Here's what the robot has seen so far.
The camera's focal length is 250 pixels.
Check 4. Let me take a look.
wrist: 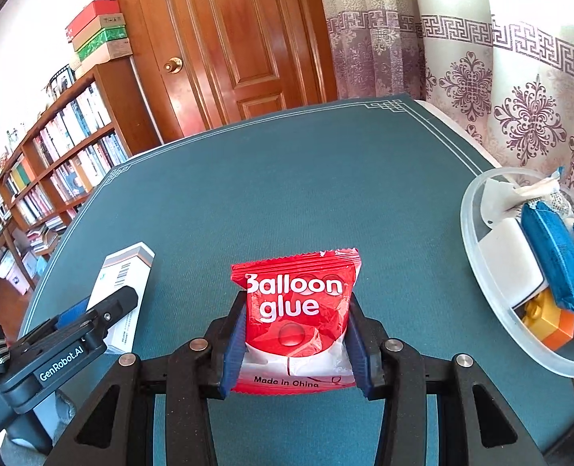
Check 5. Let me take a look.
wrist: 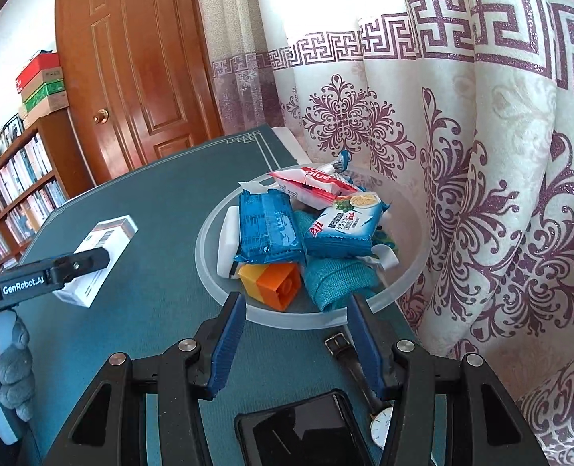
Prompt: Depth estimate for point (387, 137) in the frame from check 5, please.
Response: 239 mm

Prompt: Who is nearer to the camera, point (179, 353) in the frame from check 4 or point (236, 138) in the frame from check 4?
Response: point (179, 353) in the frame from check 4

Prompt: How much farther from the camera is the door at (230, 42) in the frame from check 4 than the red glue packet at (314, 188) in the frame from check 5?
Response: 515 mm

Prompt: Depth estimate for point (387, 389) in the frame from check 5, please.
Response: 59 mm

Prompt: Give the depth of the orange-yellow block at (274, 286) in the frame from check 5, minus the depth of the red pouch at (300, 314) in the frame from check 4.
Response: 81 mm

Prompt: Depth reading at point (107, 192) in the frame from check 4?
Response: 440 mm

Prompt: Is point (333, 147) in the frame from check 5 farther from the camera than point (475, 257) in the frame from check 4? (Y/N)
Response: Y

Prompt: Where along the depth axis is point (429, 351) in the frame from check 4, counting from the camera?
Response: 131 mm

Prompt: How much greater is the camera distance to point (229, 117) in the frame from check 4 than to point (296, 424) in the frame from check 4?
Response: 831 mm

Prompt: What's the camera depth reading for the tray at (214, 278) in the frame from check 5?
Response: 202 mm

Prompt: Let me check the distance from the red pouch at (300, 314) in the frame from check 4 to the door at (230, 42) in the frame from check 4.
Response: 1022 mm

